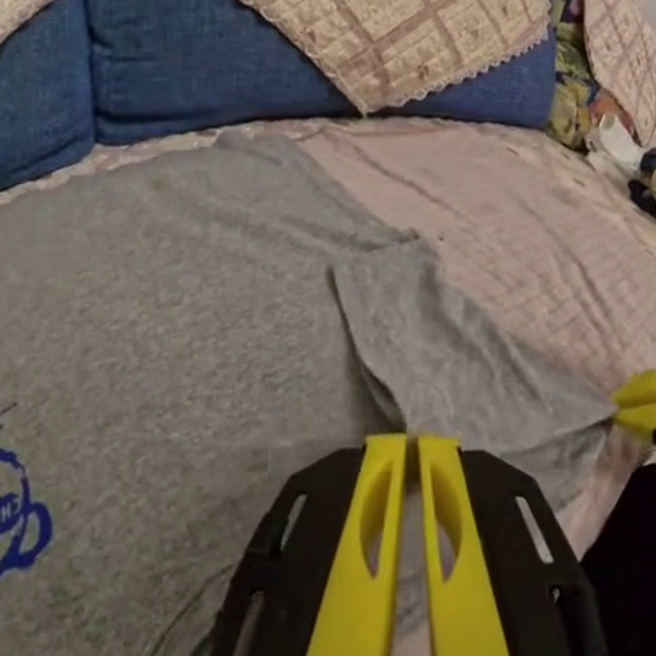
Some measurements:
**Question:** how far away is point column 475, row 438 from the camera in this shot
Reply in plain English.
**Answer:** 24.8 cm from the camera.

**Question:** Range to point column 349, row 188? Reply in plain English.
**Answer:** Depth: 49.3 cm.

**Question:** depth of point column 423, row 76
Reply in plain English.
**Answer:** That's 70.0 cm.

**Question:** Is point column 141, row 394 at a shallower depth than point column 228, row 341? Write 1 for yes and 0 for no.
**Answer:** 1

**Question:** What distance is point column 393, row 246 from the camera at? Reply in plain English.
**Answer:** Roughly 39.0 cm from the viewpoint.

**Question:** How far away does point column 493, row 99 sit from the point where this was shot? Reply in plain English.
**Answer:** About 83.4 cm from the camera.

